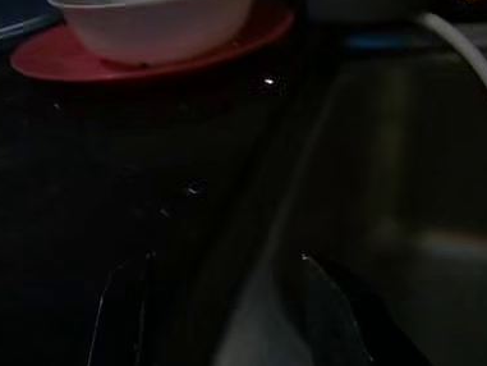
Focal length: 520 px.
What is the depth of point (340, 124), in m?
0.39
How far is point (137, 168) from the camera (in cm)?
25.0
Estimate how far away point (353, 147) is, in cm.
40.7
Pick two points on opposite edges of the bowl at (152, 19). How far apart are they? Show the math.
Actual span ≈ 12.5 cm
Endpoints: (70, 26), (248, 13)
Apparent span = √((248 − 70)² + (26 − 13)²) = 178 px
